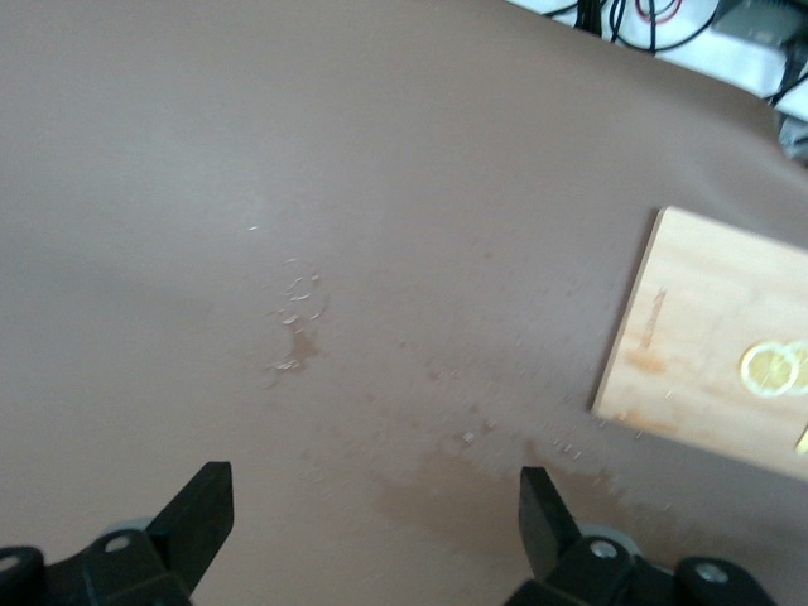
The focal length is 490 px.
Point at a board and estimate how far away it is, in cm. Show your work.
Location: (720, 291)
Endpoints: (699, 446), (766, 238)
Size in the image = √((766 - 699)² + (446 - 238)²) = 219 px
Real size ≈ 24.1 cm
Depth = focal length × real size / size in the image = 490 × 24.1 / 219 = 53.9 cm
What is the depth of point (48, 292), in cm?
52.7
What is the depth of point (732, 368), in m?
0.538
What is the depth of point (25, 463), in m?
0.537
